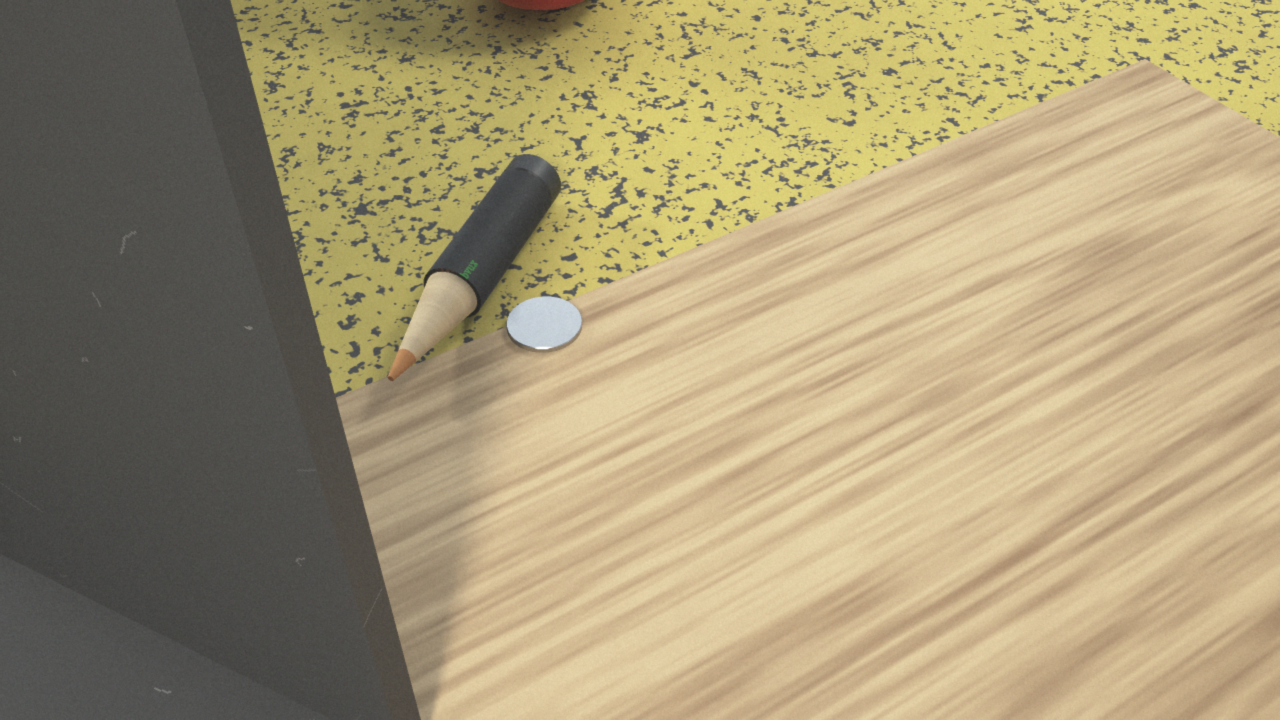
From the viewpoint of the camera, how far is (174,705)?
10.23 inches

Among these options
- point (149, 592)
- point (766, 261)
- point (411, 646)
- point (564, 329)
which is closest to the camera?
point (149, 592)

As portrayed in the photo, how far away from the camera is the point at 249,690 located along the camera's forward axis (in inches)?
10.33

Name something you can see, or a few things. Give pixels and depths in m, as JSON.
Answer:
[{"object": "marker", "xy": [479, 254], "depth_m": 0.349}]

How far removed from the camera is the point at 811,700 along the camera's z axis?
10.57 inches

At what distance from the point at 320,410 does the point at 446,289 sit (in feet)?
0.525

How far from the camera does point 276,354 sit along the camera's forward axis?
0.170 m

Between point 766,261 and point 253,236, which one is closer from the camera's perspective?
point 253,236

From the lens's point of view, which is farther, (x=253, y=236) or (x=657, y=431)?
(x=657, y=431)

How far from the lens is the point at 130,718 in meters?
0.258

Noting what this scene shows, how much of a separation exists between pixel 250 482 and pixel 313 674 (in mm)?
62

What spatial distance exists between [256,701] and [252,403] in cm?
10.5

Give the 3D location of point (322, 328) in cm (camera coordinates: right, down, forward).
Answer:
(-9.1, -0.9, 35.3)

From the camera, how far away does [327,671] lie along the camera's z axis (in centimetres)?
24.0

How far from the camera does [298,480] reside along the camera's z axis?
0.630ft

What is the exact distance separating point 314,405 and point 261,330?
1.7cm

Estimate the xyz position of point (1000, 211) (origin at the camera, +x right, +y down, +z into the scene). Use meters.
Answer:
(0.114, -0.047, 0.389)

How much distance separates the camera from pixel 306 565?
0.695 feet
